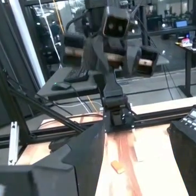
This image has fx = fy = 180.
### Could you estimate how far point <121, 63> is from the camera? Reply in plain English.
The distance from the camera to point <121, 63> is 0.32 m.

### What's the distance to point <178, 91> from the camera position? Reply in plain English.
From where the picture was taken, point <178, 91> is about 2.73 m away.

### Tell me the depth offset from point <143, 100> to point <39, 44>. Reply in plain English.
The depth of point <39, 44> exceeds that of point <143, 100> by 0.85 m.

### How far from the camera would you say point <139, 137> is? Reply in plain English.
Relative to the camera, point <139, 137> sits at a depth of 0.62 m.

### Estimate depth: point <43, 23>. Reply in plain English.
From where the picture was taken, point <43, 23> is about 3.44 m away.

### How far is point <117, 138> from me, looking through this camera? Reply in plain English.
In camera coordinates, point <117, 138> has a depth of 0.64 m.

